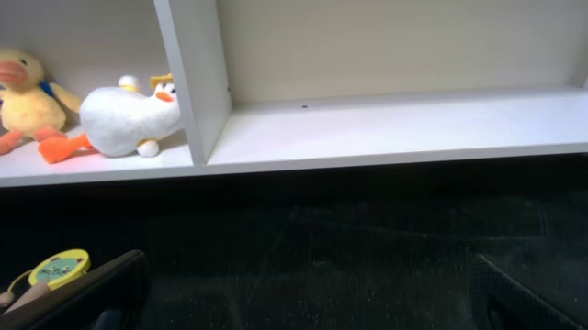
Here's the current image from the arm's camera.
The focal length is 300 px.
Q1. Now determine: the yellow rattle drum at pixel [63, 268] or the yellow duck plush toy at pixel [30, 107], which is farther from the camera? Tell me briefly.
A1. My answer is the yellow duck plush toy.

